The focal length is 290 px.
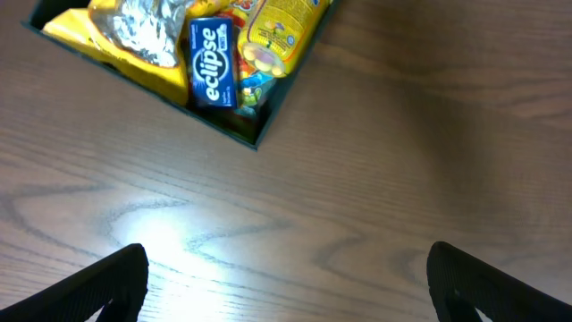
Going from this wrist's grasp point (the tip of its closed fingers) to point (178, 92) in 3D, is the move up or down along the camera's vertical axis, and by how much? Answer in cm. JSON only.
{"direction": "up", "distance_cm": 9.6}

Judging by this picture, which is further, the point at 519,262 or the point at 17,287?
the point at 519,262

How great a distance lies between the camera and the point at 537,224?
35.1cm

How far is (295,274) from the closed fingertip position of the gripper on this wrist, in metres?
0.249

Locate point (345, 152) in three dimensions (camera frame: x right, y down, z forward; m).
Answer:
(0.069, -0.008, 0.324)

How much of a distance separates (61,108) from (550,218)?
1.874 ft

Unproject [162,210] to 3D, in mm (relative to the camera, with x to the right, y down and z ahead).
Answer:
(-129, 54, 307)

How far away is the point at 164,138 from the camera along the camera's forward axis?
30.4 cm

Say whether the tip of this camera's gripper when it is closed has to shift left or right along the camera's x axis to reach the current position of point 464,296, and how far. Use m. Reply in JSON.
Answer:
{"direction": "right", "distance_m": 0.047}

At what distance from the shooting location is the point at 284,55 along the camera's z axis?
24.1cm

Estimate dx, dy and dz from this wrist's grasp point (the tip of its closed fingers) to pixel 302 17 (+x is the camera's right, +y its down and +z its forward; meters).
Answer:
(0.016, -0.154, 0.148)

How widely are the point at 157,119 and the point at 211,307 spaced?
0.211 meters

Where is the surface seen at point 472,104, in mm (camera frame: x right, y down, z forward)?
(221, -65, 336)

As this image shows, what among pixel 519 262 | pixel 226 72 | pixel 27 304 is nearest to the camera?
pixel 27 304

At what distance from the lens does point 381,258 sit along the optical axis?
1.095 ft

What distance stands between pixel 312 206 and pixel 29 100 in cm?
31.0

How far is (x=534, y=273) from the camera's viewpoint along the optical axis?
35.3 centimetres

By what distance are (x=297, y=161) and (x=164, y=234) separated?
0.162 m

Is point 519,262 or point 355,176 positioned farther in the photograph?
point 519,262

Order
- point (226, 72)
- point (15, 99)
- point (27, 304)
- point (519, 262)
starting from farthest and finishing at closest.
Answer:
1. point (519, 262)
2. point (15, 99)
3. point (226, 72)
4. point (27, 304)

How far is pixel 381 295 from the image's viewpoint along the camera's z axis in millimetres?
336

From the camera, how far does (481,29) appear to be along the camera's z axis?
33.3 cm

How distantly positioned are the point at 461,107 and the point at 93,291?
0.378 metres

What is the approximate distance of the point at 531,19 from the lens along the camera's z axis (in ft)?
1.110

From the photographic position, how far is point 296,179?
0.320 metres

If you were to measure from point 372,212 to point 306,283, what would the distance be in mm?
110

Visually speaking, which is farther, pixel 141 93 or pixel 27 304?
pixel 141 93
